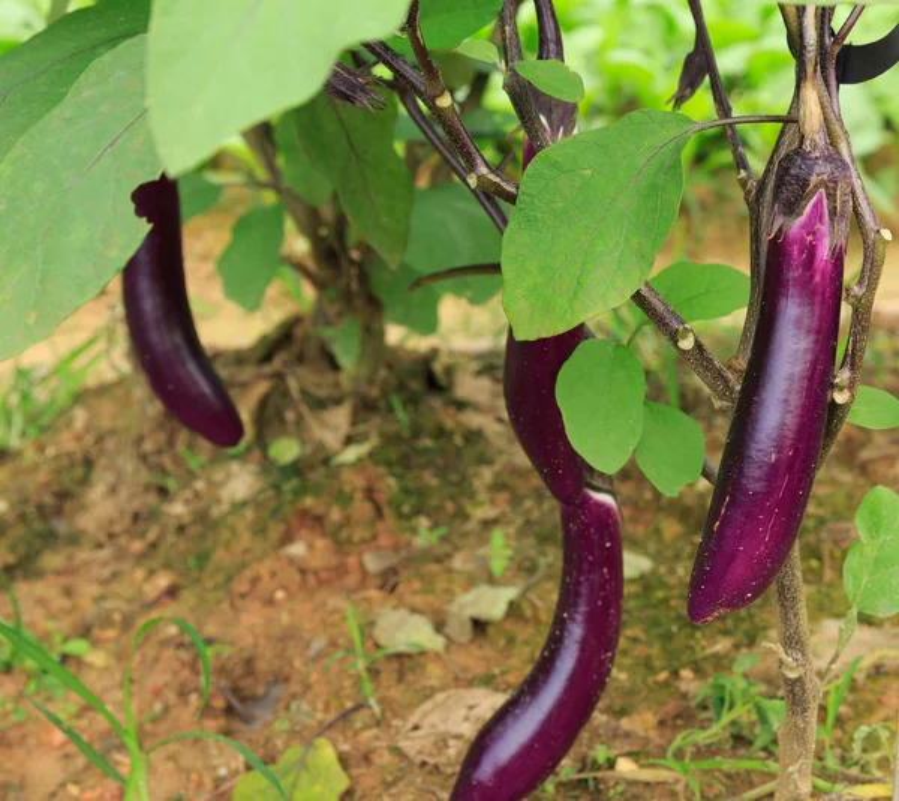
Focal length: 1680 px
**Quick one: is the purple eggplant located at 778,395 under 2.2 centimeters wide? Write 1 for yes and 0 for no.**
0

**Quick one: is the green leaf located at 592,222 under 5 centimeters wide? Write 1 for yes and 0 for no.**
0

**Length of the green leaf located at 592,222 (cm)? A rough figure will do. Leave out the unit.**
12

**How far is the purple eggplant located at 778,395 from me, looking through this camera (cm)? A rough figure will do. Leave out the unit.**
75

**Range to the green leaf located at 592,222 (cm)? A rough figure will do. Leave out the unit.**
78

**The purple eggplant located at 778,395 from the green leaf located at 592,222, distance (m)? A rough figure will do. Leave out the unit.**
0.12

